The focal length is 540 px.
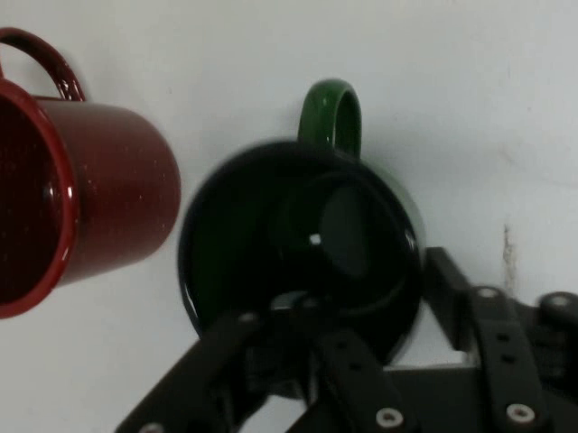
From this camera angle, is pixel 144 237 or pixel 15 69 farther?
pixel 15 69

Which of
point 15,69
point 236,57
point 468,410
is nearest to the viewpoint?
point 468,410

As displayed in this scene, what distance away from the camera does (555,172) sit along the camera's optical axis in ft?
0.768

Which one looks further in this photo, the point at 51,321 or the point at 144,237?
the point at 51,321

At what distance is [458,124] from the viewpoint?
244 millimetres

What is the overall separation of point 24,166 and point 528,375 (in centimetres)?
26.5

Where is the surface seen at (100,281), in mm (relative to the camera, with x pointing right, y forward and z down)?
(-107, 312, 38)

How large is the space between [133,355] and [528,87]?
9.64 inches

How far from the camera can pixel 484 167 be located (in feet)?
0.795

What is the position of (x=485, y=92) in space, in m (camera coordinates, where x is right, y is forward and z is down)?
(0.085, 0.239, -0.054)

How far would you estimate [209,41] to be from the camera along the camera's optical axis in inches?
10.79

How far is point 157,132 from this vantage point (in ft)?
0.935

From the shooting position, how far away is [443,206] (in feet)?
0.819

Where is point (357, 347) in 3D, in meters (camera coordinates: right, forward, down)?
(0.014, 0.115, 0.028)

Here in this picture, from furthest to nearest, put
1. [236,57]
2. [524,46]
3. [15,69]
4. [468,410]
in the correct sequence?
[15,69]
[236,57]
[524,46]
[468,410]

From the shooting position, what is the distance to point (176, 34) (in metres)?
0.280

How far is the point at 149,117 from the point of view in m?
0.289

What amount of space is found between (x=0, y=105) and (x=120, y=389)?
6.65 inches

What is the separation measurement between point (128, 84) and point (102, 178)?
3.33 inches

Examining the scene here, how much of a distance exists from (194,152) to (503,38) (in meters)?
0.155

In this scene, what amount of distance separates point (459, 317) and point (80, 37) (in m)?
0.250

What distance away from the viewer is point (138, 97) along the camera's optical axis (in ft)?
0.951

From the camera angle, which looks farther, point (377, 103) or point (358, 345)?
point (377, 103)
